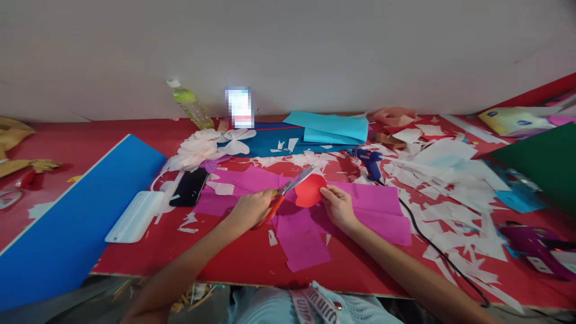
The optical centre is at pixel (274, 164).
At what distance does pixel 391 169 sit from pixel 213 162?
535 mm

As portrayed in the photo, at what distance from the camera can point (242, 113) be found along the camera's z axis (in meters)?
0.50

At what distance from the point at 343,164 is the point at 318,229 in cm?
24.9

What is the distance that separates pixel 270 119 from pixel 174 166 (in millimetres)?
379

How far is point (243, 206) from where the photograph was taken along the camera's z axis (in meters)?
0.27

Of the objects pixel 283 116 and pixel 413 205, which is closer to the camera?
pixel 413 205

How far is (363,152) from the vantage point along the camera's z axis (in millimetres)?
366

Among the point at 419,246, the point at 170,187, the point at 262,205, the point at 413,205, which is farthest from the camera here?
the point at 170,187

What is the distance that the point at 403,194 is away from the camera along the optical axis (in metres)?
0.36

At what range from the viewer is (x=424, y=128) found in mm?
493

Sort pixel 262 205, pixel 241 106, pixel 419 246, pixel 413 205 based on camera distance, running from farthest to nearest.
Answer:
pixel 241 106, pixel 413 205, pixel 419 246, pixel 262 205

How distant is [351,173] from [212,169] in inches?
16.38

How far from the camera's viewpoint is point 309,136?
1.556 ft

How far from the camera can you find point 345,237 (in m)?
0.31

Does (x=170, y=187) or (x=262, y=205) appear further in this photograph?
(x=170, y=187)

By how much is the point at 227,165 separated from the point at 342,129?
1.330ft

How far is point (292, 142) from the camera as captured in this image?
47.1cm

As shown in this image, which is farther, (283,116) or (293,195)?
(283,116)

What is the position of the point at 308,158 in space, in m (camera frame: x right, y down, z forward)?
(0.105, -0.024, 0.434)

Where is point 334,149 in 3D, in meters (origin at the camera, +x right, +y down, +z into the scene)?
(0.194, -0.062, 0.460)

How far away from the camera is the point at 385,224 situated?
1.004ft

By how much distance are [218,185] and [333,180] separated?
1.061 feet

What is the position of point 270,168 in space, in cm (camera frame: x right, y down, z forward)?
(-1.2, 1.9, 43.1)
